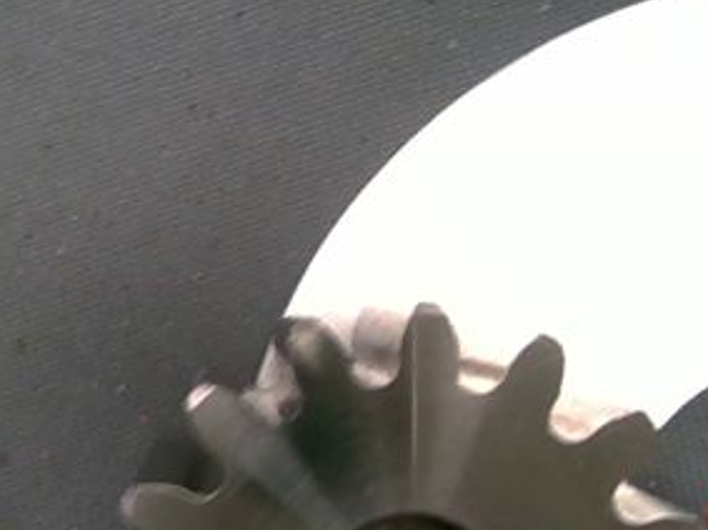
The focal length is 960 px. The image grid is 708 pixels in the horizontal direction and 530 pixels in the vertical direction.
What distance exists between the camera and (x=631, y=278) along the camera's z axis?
117 mm

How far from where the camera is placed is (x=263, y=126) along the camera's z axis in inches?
4.64

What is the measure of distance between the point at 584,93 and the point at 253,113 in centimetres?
3.9

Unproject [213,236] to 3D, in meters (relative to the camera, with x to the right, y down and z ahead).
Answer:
(-0.017, -0.003, 0.116)

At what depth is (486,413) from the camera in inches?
3.22

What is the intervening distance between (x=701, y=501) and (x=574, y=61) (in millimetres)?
56

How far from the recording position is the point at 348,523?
80 mm

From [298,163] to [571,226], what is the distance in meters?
0.03

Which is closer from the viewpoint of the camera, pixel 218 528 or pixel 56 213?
pixel 218 528

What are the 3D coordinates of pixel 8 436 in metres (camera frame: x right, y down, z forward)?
(-0.042, 0.021, 0.112)

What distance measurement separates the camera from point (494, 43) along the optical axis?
12.2 centimetres

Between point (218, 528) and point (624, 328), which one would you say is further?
point (624, 328)

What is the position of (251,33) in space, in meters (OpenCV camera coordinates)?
(-0.013, -0.028, 0.118)

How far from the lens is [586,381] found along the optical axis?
116 mm

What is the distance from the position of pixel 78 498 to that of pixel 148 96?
1.97 inches

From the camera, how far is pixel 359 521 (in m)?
0.08

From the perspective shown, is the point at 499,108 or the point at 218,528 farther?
the point at 499,108

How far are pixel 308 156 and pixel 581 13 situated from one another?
39 millimetres

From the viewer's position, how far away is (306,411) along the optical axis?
0.08 metres

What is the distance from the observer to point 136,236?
0.12 m

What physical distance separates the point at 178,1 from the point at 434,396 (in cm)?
6.3
